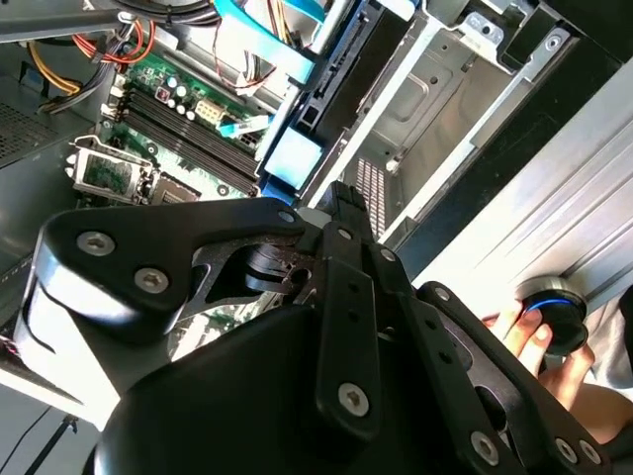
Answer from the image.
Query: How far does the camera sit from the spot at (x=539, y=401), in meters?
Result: I'd say 0.091 m.
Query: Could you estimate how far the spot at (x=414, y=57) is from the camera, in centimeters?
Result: Looks like 16.8 cm.
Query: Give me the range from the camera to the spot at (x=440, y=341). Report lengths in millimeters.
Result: It's roughly 89 mm from the lens.
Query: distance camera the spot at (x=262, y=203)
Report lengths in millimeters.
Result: It's roughly 116 mm from the lens.
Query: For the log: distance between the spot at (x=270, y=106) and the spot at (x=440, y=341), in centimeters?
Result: Best guess: 28.7 cm.
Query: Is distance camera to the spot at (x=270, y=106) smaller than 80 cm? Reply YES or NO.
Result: YES.
